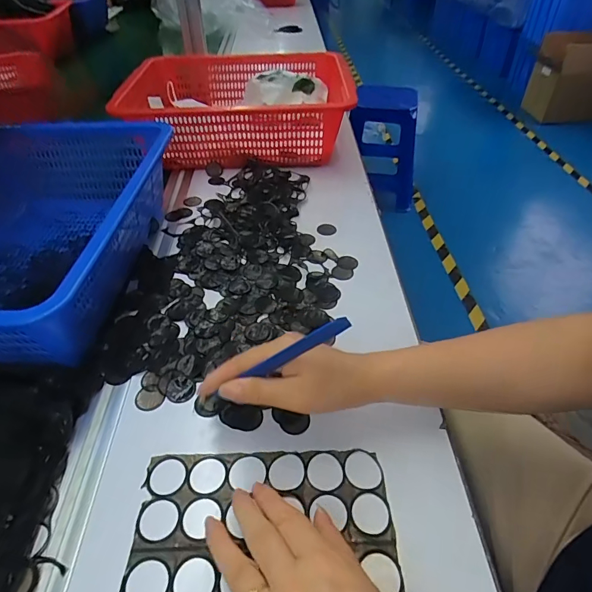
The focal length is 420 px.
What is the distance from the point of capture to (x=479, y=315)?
4.798 feet

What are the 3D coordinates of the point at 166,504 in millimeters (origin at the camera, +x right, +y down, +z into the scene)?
(-103, 166, 334)

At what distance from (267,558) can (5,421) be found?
0.27 m

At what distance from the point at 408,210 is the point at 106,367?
69.42 inches

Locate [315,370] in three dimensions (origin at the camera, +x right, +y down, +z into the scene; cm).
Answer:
(1.5, 5.7, 31.8)

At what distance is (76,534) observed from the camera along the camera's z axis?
1.051 feet

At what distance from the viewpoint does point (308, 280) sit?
52.4 cm

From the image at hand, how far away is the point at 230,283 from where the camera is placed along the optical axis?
1.707ft

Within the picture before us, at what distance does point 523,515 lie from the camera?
0.43 m

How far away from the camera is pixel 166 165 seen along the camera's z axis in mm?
720

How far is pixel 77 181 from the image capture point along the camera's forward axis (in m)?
0.63

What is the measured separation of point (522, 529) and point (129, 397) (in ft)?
1.35

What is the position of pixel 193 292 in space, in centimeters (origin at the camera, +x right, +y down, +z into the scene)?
(-12.4, -0.4, 50.8)

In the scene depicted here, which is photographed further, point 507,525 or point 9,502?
point 507,525

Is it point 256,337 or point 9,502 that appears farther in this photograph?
point 256,337

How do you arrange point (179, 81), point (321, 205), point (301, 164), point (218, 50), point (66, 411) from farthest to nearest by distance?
point (218, 50) → point (179, 81) → point (301, 164) → point (321, 205) → point (66, 411)

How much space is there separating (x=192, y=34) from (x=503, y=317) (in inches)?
50.74

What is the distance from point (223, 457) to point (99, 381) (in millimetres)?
153

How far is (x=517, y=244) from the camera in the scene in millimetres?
1746

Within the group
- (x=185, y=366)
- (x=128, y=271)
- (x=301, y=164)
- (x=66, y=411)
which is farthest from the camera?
(x=301, y=164)

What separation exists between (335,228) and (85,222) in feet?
1.21

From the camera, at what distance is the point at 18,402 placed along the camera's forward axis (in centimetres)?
38.3
